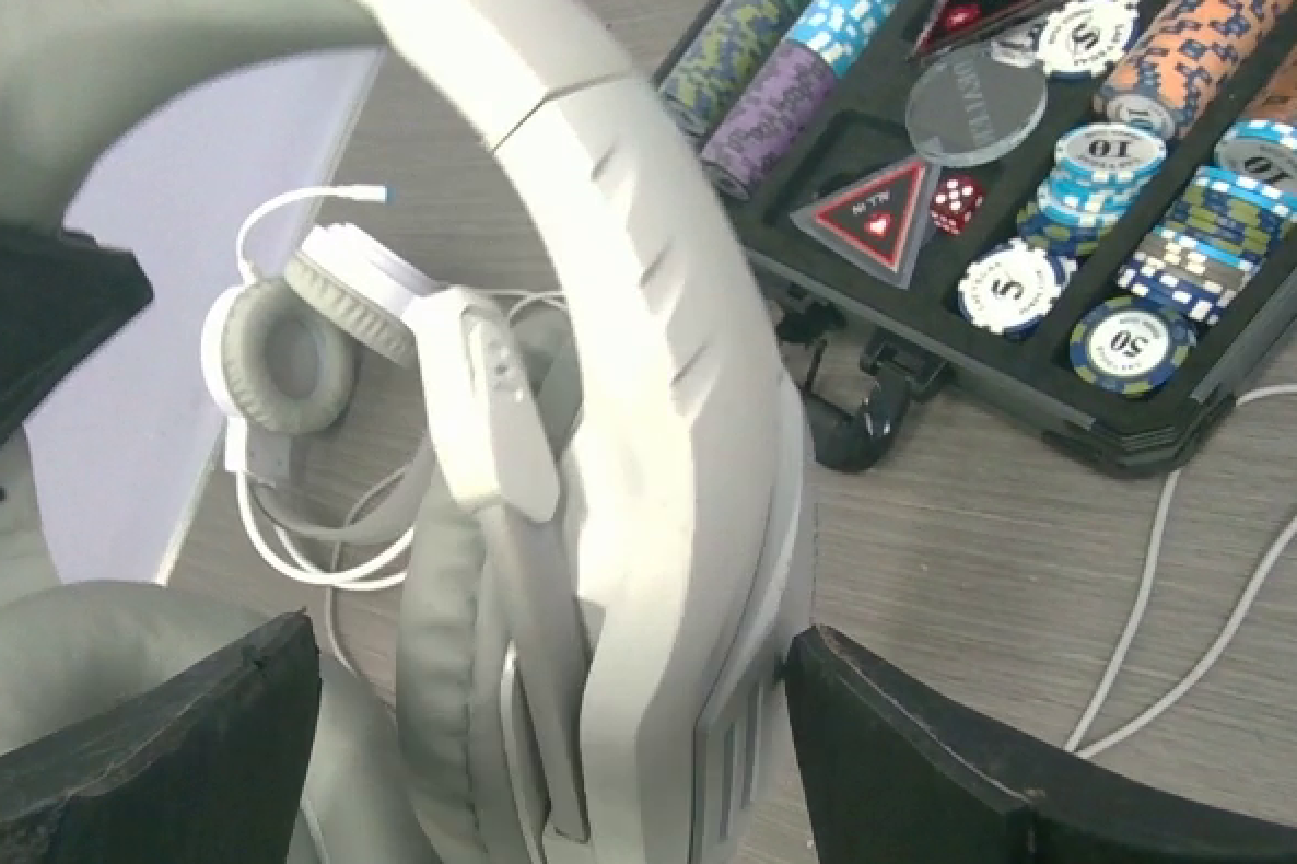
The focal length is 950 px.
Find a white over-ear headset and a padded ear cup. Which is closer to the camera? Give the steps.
White over-ear headset: pixel (609, 585), depth ≈ 12.3 cm
Padded ear cup: pixel (287, 351), depth ≈ 61.0 cm
Comparison: 12.3 < 61.0
Answer: white over-ear headset
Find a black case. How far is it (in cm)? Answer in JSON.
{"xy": [1136, 438], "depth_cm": 34.4}
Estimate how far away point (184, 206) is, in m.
0.739
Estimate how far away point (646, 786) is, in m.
0.129
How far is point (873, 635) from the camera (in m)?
0.423
